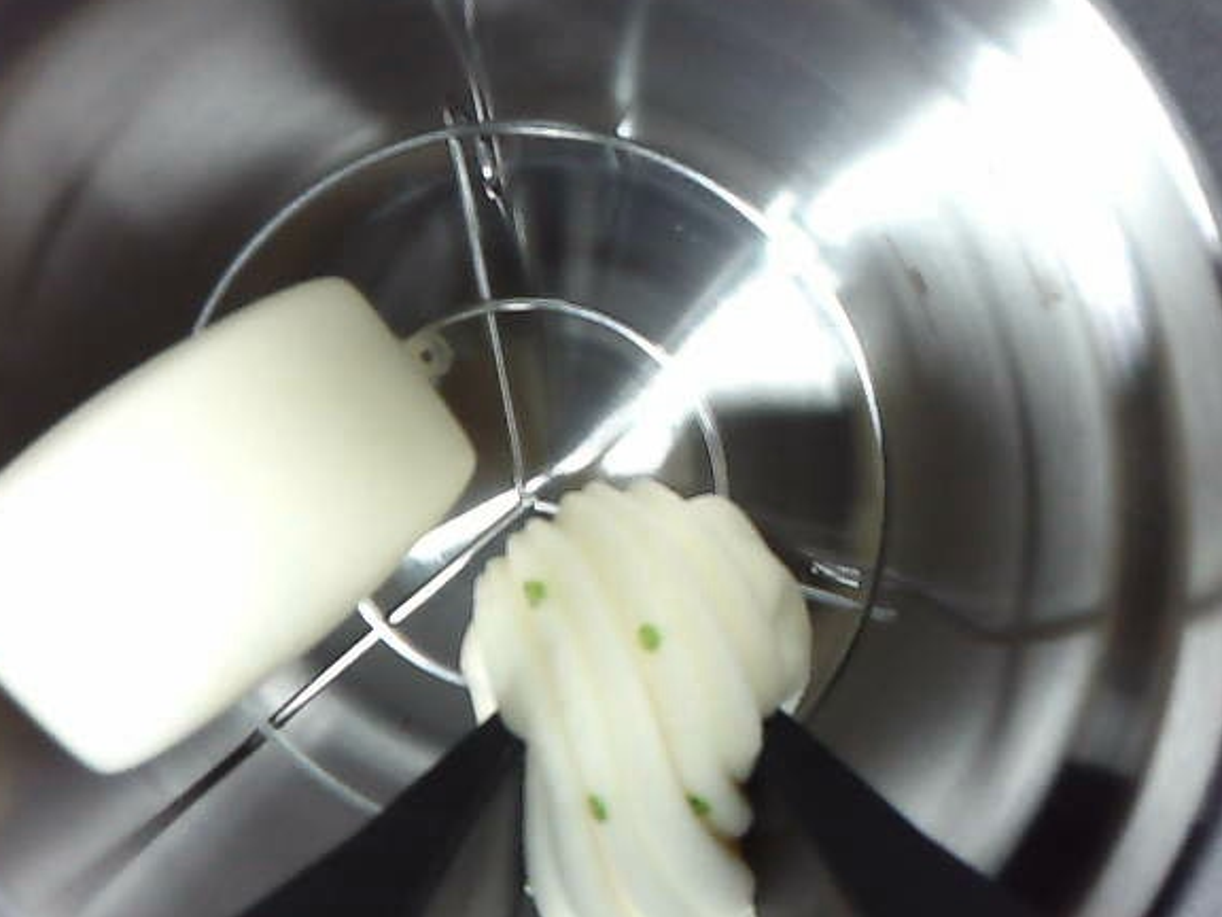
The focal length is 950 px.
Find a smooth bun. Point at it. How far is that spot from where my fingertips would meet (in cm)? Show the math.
Where the fingertips would meet: pixel (639, 723), depth ≈ 12.3 cm
Smooth bun: pixel (191, 540), depth ≈ 9.9 cm
Forward = object depth - fingertip depth = 9.9 - 12.3 = -2.4 cm
Right of the fingertips ≈ -4.7 cm
Down from the fingertips ≈ -2.5 cm
Distance = √(forward² + right² + down²) = √((-2.4)² + (-4.7)² + (-2.5)²) = 5.8 cm
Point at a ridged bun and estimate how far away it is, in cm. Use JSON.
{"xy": [637, 707], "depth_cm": 10.7}
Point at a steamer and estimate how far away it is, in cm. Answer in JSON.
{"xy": [1042, 412], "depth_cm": 14.4}
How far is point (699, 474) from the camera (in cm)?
18.5
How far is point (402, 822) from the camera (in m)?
0.089
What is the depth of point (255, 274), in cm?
14.9
